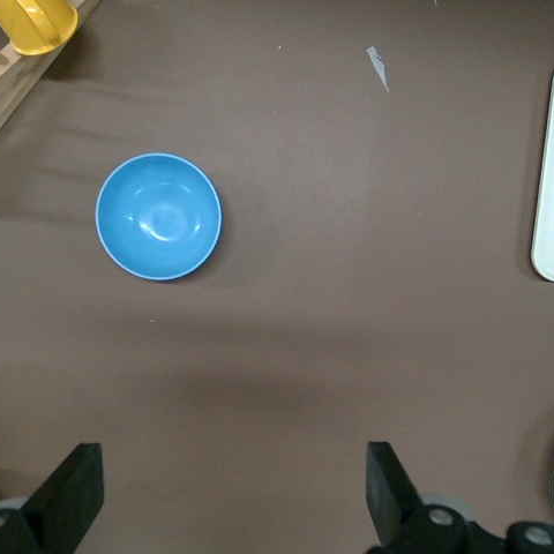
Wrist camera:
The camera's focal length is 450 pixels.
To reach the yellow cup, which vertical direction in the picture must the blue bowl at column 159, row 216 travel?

up

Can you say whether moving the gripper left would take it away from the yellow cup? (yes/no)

no

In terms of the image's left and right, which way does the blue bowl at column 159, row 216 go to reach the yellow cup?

left

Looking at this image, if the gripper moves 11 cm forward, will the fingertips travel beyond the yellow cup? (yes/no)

no

